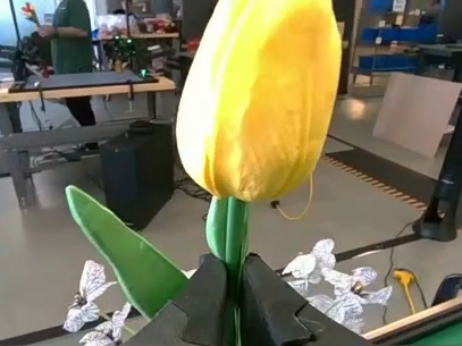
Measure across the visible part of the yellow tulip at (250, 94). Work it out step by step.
Real size ≈ 3.9 cm
Edge pixels: (185, 83), (333, 108)
Size in pixels = √((333 - 185)² + (108 - 83)²) = 150 px
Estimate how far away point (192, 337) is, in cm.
6.1
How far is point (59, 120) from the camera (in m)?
2.797
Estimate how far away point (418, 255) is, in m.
2.170
